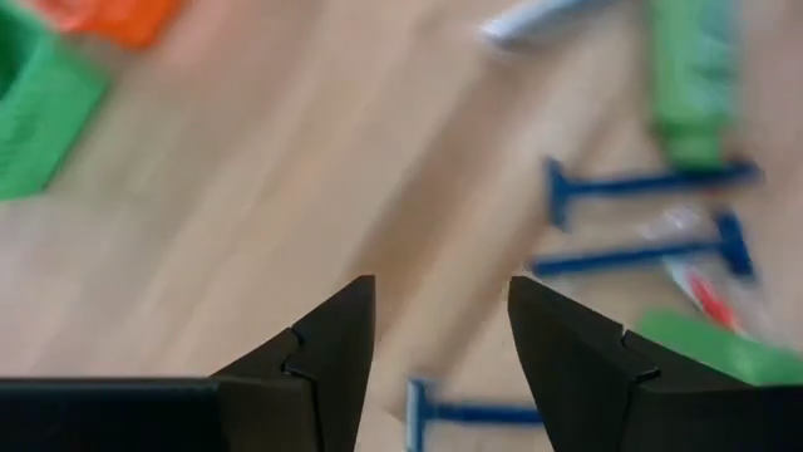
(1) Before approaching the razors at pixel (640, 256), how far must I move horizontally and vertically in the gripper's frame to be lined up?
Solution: right: 4.9 inches and down: 1.5 inches
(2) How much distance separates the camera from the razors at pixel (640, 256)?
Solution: 9.1 inches
